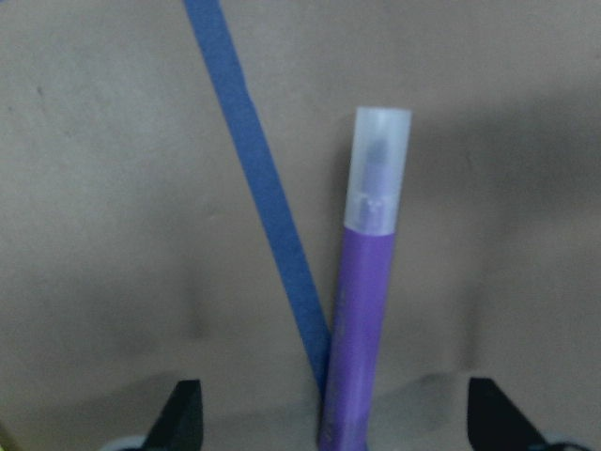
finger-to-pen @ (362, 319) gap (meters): 0.04
